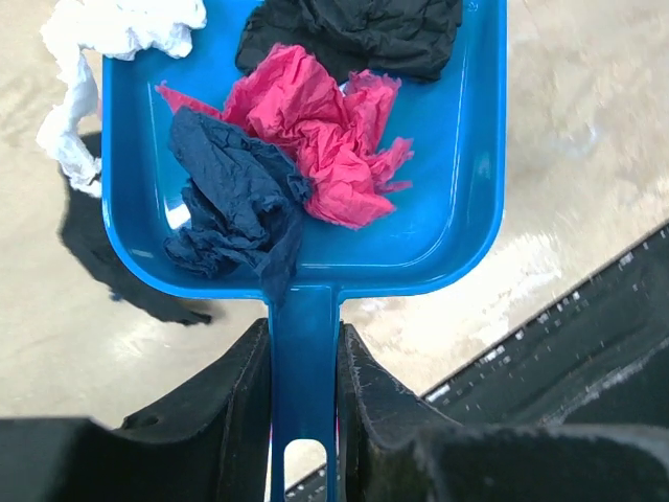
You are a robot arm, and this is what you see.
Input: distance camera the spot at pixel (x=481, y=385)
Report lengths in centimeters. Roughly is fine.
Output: Estimated at 31 cm.
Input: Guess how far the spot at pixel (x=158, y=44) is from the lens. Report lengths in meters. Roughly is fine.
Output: Maybe 0.13 m.
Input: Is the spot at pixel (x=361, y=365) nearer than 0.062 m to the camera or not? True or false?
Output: false
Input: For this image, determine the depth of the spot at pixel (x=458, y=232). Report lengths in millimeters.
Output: I'd say 144 mm.
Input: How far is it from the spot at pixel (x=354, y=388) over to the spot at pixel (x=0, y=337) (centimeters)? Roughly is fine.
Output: It comes to 33 cm.
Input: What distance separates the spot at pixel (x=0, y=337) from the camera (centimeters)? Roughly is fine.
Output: It's 31 cm away.
